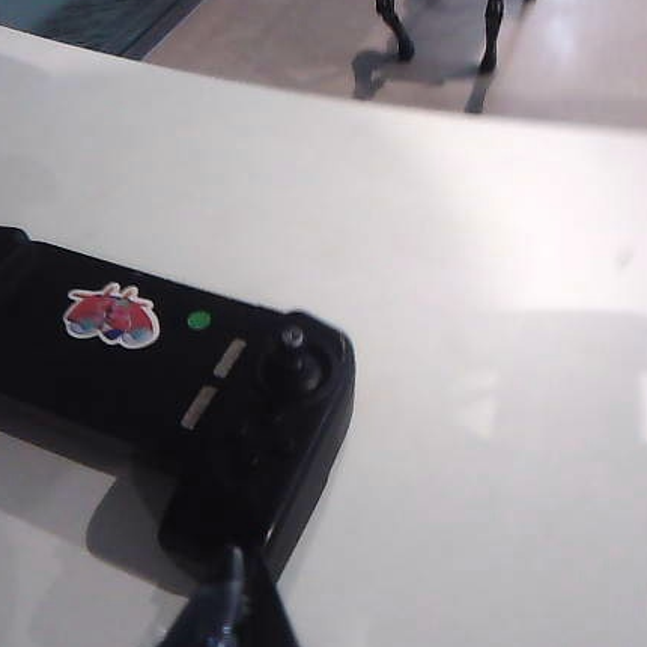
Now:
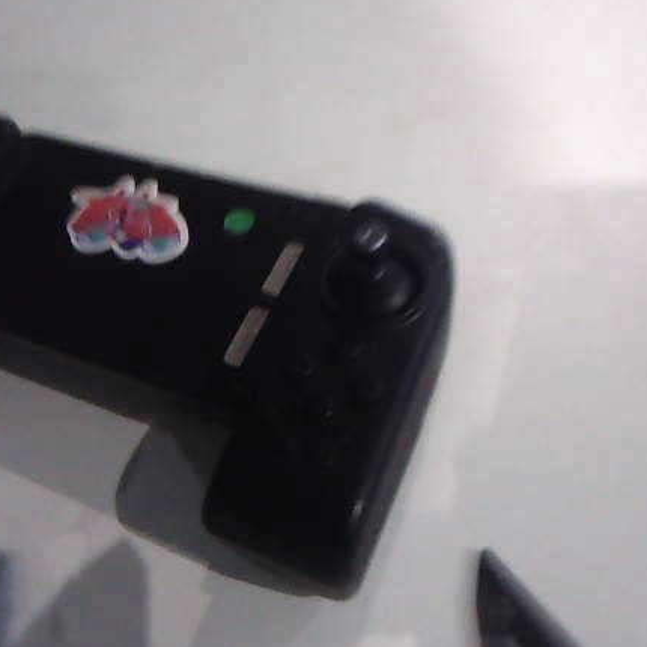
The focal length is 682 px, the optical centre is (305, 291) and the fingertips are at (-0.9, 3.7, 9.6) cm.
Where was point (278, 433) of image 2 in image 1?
[217, 475]
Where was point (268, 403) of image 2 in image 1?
[212, 454]
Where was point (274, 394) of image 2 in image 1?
[216, 448]
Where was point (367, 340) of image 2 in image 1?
[287, 411]
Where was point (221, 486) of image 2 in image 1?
[172, 518]
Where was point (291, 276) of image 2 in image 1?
[235, 363]
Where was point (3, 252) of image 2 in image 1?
[12, 334]
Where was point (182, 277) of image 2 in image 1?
[152, 360]
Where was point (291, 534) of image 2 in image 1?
[222, 547]
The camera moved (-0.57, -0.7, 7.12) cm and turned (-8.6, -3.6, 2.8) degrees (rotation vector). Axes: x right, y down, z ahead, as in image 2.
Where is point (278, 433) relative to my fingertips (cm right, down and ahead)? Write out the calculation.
Same point in image 1: (217, 475)
Lens distortion: small
With the camera's turn undone = (217, 475) rotated by (8.6, 3.6, -2.8) degrees = (269, 371)
Disparity in y = 371 - 433 = -62 px
Pixels from centre = 371 - 291 = 80 px
Depth = (focal length · move down - pixels from centre · move ahead) / disparity = (682 · (-0.7) - 80 · 7.12) / (-62) = (-477.4 - 569.6) / (-62) = -1047 / (-62) = 16.9 cm
Right of the camera = (x - centre x) · depth / focal length = (278 - 305) · 16.9 / 682 = -0.7 cm
Down from the camera = (y - centre y) · depth / focal length = (433 - 291) · 16.9 / 682 = 3.5 cm
From the fingertips = (right, down, depth) - fingertips = (-0.7, 3.5, 16.9) - (-0.9, 3.7, 9.6) = (0.2, -0.2, 7.3) cm
Would the fingertips close on that exact spot? no
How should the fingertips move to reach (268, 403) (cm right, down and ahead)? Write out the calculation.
Same point in image 1: (212, 454)
Lens distortion: small
With the camera's turn undone = (212, 454) rotated by (8.6, 3.6, -2.8) degrees = (262, 351)
Disparity in y = 351 - 403 = -52 px
Pixels from centre = 351 - 291 = 60 px
Depth = (focal length · move down - pixels from centre · move ahead) / disparity = (682 · (-0.7) - 60 · 7.12) / (-52) = (-477.4 - 427.2) / (-52) = -904.6 / (-52) = 17.4 cm
Right of the camera = (x - centre x) · depth / focal length = (268 - 305) · 17.4 / 682 = -0.9 cm
Down from the camera = (y - centre y) · depth / focal length = (403 - 291) · 17.4 / 682 = 2.9 cm
From the fingertips = (right, down, depth) - fingertips = (-0.9, 2.9, 17.4) - (-0.9, 3.7, 9.6) = (0.0, -0.8, 7.8) cm
Would the fingertips close on that exact spot? no
